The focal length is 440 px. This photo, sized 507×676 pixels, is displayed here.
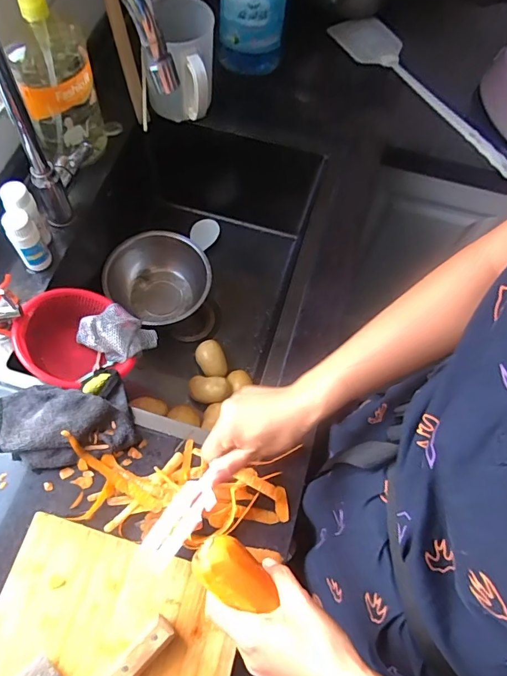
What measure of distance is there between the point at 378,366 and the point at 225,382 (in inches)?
15.33

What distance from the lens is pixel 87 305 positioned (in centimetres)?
69.3

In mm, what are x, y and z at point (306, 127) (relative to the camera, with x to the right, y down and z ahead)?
(89, -370, 870)

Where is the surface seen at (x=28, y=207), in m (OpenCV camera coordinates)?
(-0.326, -0.181, 0.637)

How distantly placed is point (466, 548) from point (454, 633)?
0.365ft

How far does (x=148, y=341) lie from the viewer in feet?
2.25

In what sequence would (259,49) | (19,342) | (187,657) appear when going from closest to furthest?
(187,657) → (19,342) → (259,49)

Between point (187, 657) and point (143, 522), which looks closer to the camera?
point (187, 657)

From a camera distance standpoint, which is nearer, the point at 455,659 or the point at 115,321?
the point at 455,659

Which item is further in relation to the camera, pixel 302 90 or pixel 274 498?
pixel 302 90

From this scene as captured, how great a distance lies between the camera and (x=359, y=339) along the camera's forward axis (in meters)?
0.44

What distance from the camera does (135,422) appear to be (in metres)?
0.57

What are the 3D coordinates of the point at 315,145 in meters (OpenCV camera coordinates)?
(0.102, -0.327, 0.845)

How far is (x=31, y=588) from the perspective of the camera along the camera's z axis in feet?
1.50

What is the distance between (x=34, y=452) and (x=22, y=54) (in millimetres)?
549

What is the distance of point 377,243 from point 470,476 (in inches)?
31.53

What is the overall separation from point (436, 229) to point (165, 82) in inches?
26.75

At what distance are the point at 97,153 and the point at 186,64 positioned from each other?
0.667ft

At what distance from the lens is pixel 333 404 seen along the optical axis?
0.43 meters

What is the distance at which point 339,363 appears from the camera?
438 mm

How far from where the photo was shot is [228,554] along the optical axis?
338mm

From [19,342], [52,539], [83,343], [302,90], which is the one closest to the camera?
[52,539]

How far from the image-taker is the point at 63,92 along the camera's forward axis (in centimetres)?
68.3
